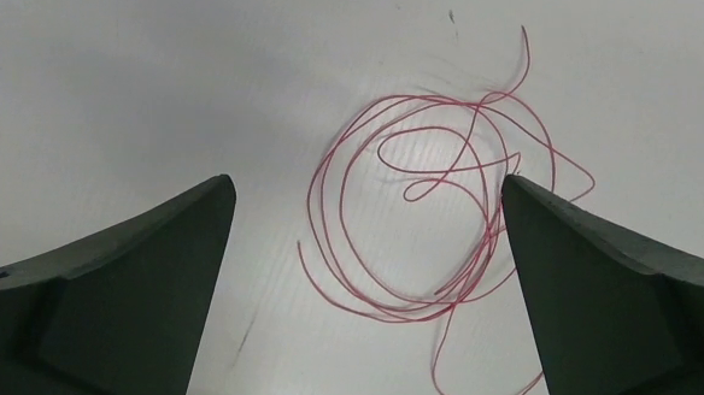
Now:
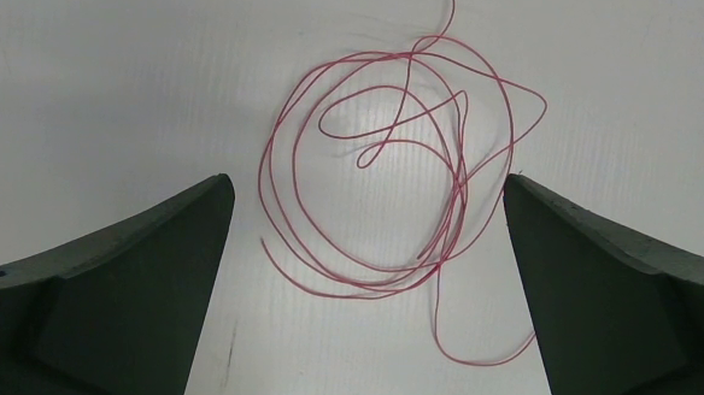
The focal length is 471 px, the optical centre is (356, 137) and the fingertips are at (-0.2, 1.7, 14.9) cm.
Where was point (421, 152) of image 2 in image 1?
[463, 197]
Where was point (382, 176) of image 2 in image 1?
[422, 211]
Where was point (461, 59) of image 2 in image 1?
[521, 121]
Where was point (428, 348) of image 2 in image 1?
[423, 381]
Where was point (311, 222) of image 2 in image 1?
[347, 237]
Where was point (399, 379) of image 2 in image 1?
out of view
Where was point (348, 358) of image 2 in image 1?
[348, 370]
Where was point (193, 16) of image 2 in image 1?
[287, 26]
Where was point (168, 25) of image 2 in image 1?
[262, 30]
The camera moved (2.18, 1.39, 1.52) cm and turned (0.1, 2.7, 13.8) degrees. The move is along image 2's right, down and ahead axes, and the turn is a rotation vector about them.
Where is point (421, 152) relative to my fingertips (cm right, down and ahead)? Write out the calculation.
Match in image 1: (463, 197)
Lens distortion: small
With the camera's turn undone = (463, 197) rotated by (-0.1, -2.7, -13.8) degrees = (451, 173)
Shift in x = 451 - 421 = 30 px
Pixels from centre = 451 - 356 = 95 px
Depth = (focal length * move right - pixels from centre * move ahead) / shift = (471 * 2.18 - 95 * 1.52) / 30 = (1026.78 - 144.4) / 30 = 882.38 / 30 = 29.4 cm
Right of the camera = (x - centre x) * depth / focal length = (421 - 356) * 29.4 / 471 = 4.1 cm
Down from the camera = (y - centre y) * depth / focal length = (152 - 137) * 29.4 / 471 = 0.9 cm
Offset = (right, down, depth) - fingertips = (4.1, 0.9, 29.4) - (-0.2, 1.7, 14.9) = (4.3, -0.8, 14.5) cm
Would closing now pinch that exact spot? no
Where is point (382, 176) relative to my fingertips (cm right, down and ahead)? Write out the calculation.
Match in image 1: (422, 211)
Lens distortion: small
With the camera's turn undone = (422, 211) rotated by (-0.1, -2.7, -13.8) degrees = (415, 196)
Shift in x = 415 - 382 = 33 px
Pixels from centre = 415 - 356 = 59 px
Depth = (focal length * move right - pixels from centre * move ahead) / shift = (471 * 2.18 - 59 * 1.52) / 33 = (1026.78 - 89.68) / 33 = 937.1 / 33 = 28.4 cm
Right of the camera = (x - centre x) * depth / focal length = (382 - 356) * 28.4 / 471 = 1.6 cm
Down from the camera = (y - centre y) * depth / focal length = (176 - 137) * 28.4 / 471 = 2.4 cm
Offset = (right, down, depth) - fingertips = (1.6, 2.4, 28.4) - (-0.2, 1.7, 14.9) = (1.8, 0.7, 13.5) cm
Would closing now pinch that exact spot? no
